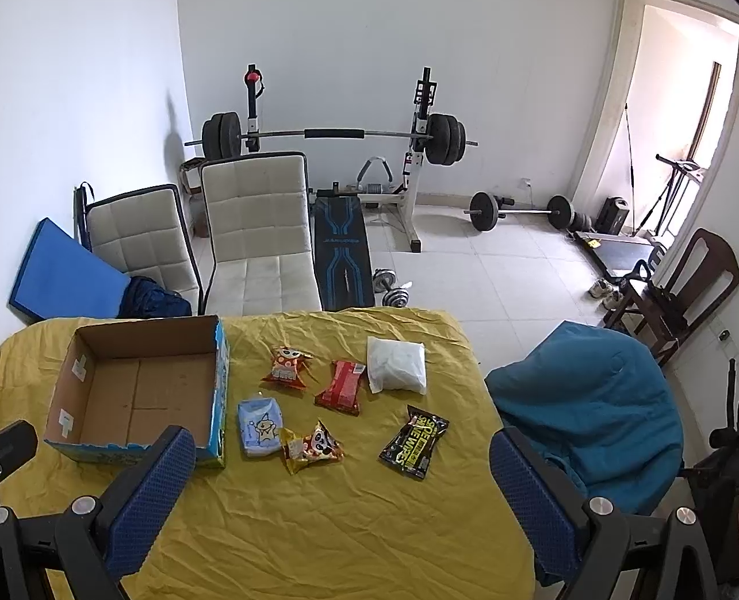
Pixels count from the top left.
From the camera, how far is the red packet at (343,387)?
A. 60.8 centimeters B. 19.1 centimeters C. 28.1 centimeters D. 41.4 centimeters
A
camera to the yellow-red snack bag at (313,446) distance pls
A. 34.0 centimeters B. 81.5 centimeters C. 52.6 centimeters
C
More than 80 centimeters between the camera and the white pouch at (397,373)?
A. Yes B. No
B
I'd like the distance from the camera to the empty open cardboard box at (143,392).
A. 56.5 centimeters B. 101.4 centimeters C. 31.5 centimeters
A
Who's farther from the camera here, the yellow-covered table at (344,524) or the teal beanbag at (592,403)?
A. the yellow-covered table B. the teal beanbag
B
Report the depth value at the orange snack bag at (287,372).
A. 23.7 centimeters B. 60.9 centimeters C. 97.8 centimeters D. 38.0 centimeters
B
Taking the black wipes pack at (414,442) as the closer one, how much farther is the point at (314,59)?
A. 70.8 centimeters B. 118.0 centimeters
B
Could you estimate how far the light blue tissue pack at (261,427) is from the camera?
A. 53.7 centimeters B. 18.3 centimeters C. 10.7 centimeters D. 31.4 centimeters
A
